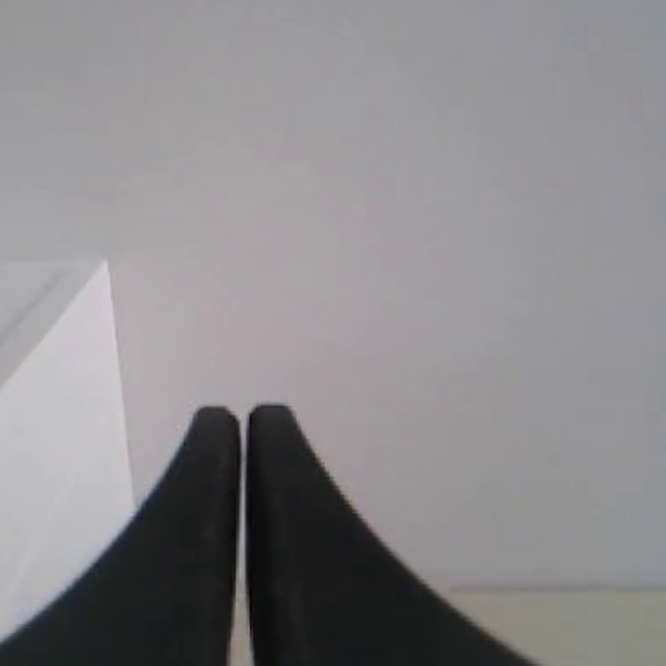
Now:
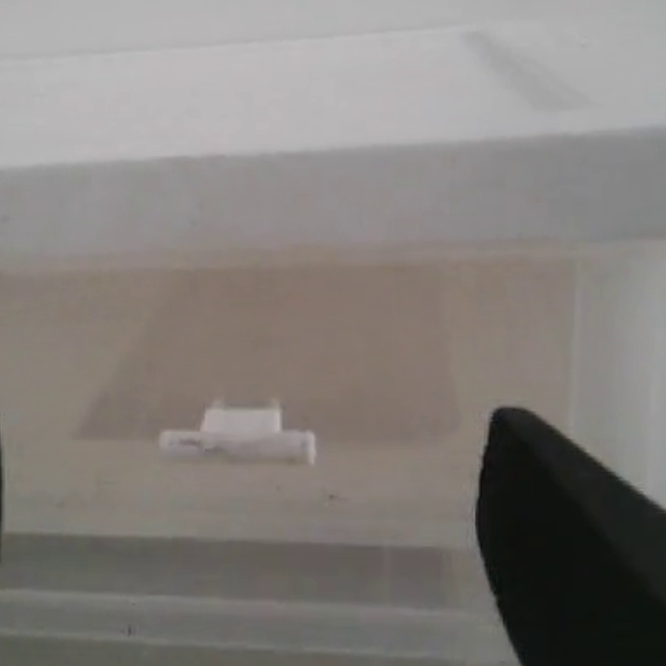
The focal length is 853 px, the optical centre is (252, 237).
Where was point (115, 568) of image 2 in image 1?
out of view
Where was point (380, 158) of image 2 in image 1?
out of view
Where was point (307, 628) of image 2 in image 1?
out of view
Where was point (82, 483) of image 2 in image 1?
out of view
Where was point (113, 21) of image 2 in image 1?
out of view
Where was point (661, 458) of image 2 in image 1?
out of view
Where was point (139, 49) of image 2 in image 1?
out of view
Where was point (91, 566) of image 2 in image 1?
out of view
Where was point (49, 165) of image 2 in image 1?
out of view
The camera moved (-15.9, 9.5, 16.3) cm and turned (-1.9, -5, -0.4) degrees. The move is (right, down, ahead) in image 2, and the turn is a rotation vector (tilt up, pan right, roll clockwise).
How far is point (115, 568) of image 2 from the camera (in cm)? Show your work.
Same point in image 1: out of view, so can't triangulate
Depth ≈ 19.4 cm
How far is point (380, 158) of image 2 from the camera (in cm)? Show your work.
Same point in image 1: out of view, so can't triangulate
Depth ≈ 14.4 cm
